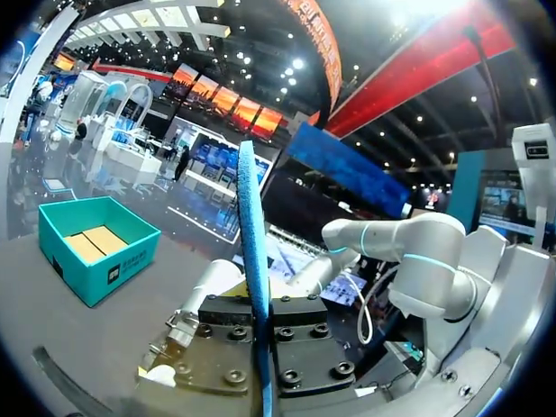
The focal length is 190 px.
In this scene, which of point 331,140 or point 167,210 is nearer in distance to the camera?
point 331,140

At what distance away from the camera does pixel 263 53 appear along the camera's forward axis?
398.6 cm

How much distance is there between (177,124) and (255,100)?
2819 mm

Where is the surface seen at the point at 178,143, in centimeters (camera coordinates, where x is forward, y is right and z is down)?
(523.4, -313.4, -207.0)

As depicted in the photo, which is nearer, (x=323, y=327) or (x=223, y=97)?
(x=323, y=327)

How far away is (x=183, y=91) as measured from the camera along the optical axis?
5114mm

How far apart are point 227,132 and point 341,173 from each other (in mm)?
4484

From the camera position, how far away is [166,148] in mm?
4873

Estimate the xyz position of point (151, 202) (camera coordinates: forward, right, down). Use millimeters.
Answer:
(3324, -2599, -131)

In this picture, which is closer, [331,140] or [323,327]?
[323,327]

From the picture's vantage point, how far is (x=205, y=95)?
5393 millimetres

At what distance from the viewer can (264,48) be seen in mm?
3767

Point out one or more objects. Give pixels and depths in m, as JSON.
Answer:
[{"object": "insole", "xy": [253, 263], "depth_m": 0.081}]

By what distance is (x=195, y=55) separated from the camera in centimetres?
443.1

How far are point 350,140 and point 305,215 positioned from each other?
15.838ft

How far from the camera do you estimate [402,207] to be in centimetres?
253.9

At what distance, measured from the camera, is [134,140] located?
3.912 metres

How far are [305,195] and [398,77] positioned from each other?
11.589 ft
